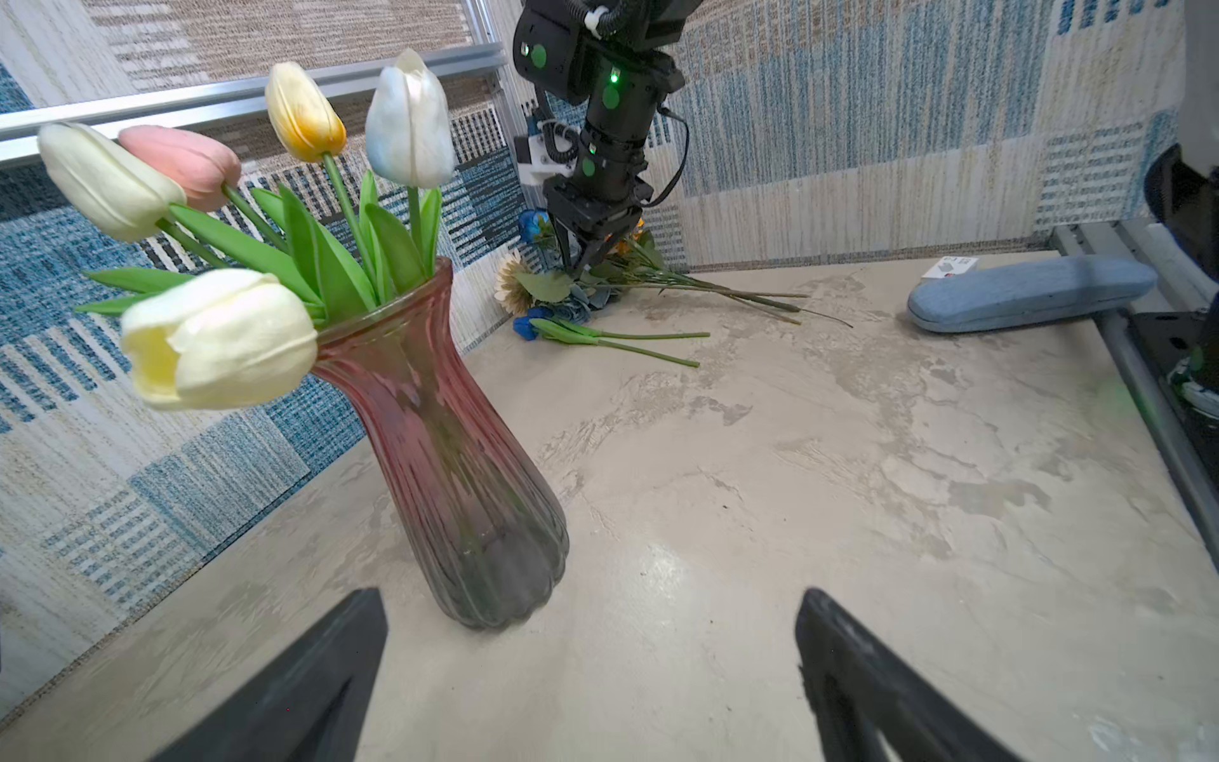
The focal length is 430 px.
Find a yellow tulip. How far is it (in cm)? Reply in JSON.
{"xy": [310, 131], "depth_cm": 22.9}
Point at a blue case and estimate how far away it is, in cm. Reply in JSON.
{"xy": [1064, 287], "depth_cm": 35.2}
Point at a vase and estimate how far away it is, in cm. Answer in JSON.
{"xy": [480, 512], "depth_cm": 25.5}
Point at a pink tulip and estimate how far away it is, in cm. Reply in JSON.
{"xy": [188, 157], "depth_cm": 19.9}
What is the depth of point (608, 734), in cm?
22.3
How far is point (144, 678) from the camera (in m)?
0.349
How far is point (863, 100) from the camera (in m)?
0.516
